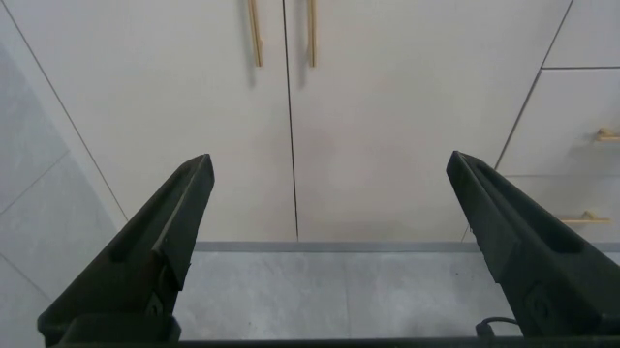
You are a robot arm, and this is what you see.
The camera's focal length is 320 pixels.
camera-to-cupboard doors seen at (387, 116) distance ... 22.0 inches.
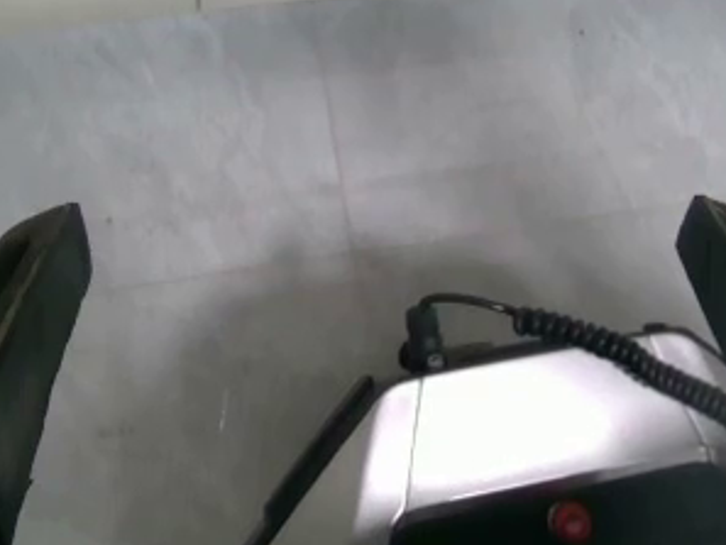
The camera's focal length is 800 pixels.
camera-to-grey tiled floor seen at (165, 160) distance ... 30.6 inches.
